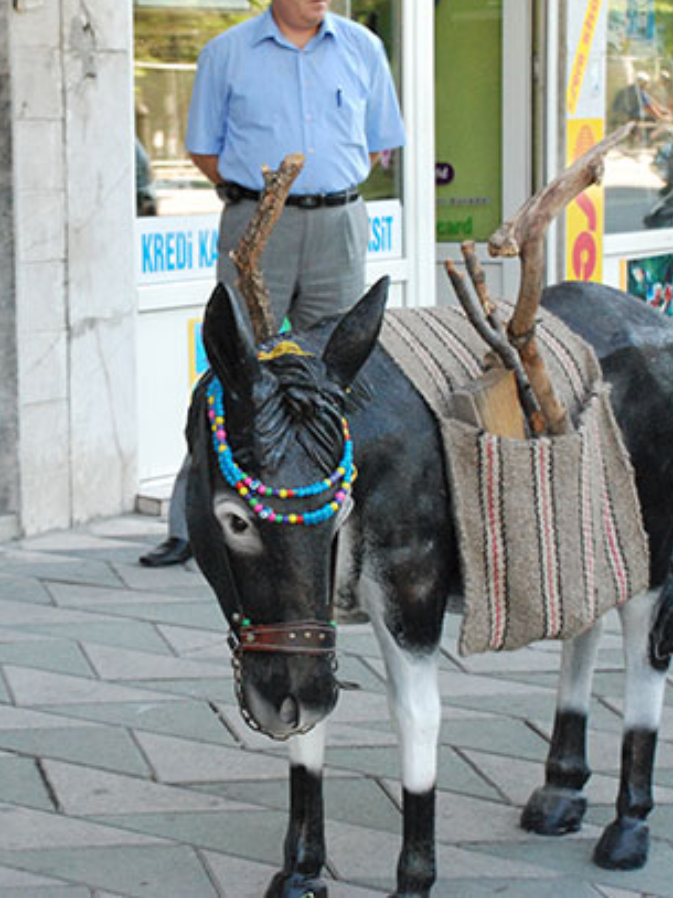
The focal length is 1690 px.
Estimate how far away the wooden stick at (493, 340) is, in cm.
326.0
